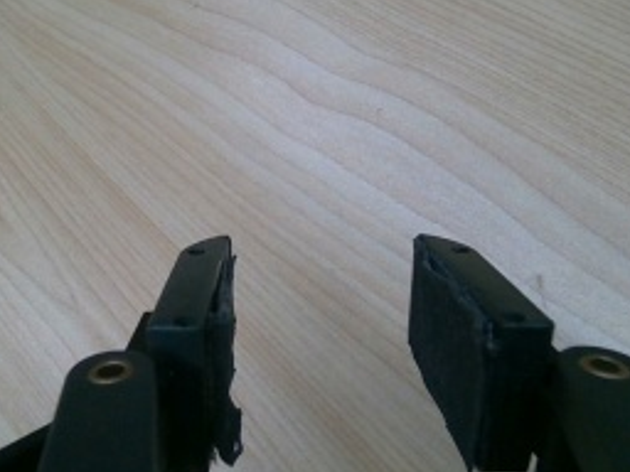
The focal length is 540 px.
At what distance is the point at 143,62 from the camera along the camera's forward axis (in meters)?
0.207

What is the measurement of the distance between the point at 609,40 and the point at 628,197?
0.060 metres

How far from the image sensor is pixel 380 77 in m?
0.193

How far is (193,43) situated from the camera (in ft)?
0.681

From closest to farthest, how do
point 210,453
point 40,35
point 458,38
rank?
point 210,453 < point 458,38 < point 40,35

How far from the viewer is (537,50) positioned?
191mm

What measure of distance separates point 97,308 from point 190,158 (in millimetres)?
60

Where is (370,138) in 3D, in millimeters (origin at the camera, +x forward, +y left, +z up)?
(184, -18, 33)

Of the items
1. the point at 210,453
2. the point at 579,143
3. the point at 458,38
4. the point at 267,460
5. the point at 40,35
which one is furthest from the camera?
the point at 40,35

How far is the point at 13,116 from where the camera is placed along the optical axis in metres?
0.203

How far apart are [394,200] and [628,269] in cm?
6.9

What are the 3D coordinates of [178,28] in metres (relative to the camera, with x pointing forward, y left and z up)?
(0.211, 0.055, 0.083)

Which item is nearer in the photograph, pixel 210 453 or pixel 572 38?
pixel 210 453

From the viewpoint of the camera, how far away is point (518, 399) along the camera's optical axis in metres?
0.073

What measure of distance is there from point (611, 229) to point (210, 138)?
13.2cm

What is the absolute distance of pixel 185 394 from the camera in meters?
0.073

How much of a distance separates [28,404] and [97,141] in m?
0.095

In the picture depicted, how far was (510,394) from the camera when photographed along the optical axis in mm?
72

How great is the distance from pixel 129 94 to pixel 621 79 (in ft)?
0.568

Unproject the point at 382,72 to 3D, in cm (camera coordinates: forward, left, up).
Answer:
(19.3, -2.4, 5.8)

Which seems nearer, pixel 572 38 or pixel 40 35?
pixel 572 38

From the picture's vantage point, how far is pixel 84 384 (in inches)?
2.55

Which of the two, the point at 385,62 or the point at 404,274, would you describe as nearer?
the point at 404,274
